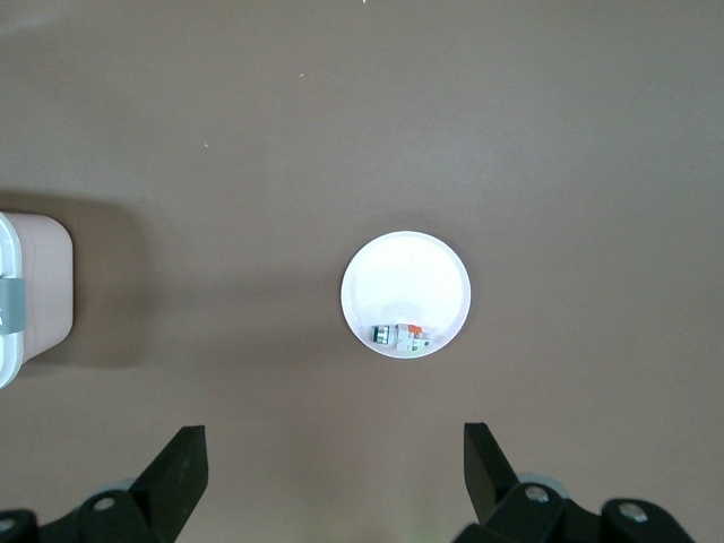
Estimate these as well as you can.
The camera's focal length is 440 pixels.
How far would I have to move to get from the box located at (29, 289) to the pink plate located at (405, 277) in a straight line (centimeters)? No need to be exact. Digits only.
48

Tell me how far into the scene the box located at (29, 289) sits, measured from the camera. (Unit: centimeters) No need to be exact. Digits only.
53

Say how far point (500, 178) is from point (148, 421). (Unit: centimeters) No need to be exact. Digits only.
65

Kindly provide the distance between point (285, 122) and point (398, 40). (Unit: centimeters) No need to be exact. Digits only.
19

